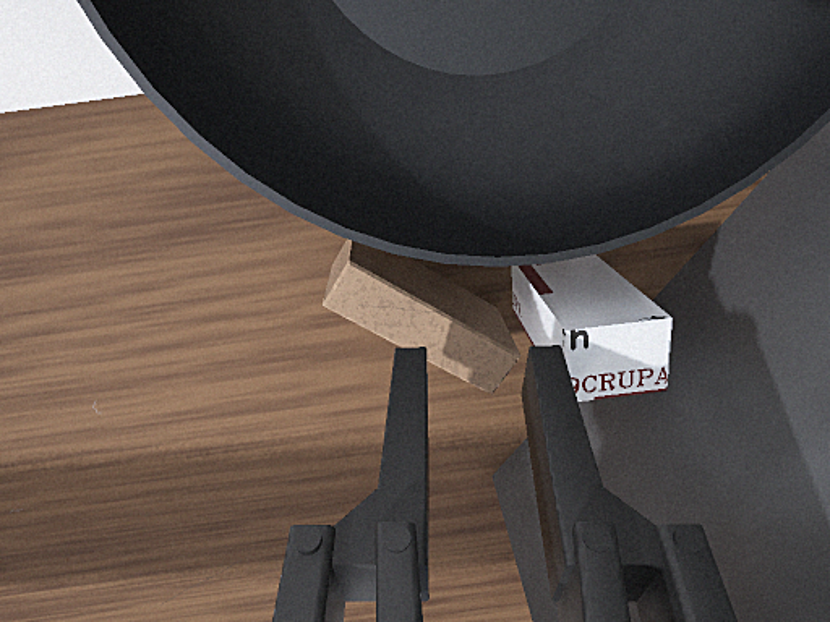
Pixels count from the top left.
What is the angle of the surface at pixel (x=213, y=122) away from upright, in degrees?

13°

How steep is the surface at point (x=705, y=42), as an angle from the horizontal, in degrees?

45°

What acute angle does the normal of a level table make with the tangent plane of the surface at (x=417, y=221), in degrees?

20°

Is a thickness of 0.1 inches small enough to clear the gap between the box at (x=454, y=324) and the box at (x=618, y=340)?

yes

